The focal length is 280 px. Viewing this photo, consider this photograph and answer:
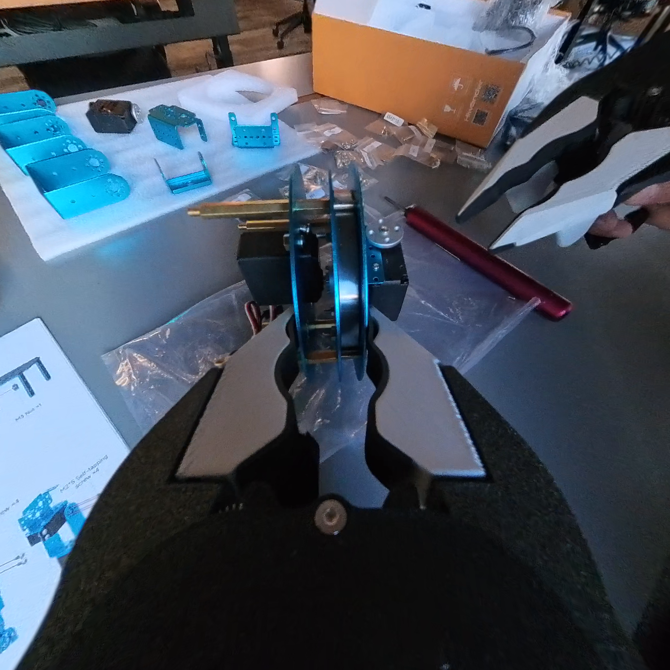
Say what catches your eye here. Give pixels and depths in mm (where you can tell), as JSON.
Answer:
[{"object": "instruction booklet", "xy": [39, 453], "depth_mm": 165}, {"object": "orange cardboard box", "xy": [406, 68], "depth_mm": 364}, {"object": "red screwdriver", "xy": [485, 261]}, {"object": "white foam sheet", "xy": [120, 207], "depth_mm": 275}, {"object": "clear plastic bag", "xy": [174, 362]}, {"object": "black servo", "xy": [110, 116], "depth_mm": 328}]

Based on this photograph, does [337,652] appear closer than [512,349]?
Yes

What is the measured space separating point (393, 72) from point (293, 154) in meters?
0.183

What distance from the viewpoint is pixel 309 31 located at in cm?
292.4

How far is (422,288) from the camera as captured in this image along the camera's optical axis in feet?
0.814

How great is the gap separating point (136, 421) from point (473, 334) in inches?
9.76

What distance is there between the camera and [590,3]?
165.2 centimetres

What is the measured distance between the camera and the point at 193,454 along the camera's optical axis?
6.6 centimetres

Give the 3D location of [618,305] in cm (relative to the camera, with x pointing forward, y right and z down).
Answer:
(25.1, 25.3, -2.6)

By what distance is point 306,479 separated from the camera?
16.5 centimetres

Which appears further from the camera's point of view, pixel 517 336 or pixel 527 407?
pixel 517 336

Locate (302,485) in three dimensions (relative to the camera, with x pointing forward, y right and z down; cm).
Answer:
(16.3, -1.9, 8.7)

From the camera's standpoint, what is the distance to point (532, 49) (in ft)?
1.389

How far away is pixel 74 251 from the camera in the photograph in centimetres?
24.8

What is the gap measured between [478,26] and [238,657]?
2.430 ft

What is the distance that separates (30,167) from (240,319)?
256 mm

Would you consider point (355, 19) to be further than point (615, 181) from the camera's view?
Yes

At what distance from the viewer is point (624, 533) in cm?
16.2
